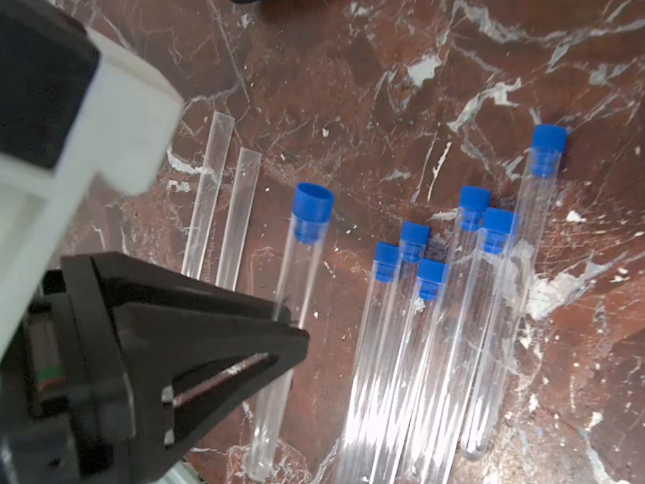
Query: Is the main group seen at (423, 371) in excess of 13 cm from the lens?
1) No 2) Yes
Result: 2
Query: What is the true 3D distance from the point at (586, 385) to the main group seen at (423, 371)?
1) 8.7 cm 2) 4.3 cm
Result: 1
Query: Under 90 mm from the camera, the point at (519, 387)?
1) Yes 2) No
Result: 2
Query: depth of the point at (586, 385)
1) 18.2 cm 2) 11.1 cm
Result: 1
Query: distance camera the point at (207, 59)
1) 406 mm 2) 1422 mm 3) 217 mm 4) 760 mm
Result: 1
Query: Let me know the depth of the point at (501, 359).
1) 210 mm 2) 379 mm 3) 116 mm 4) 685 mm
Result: 1
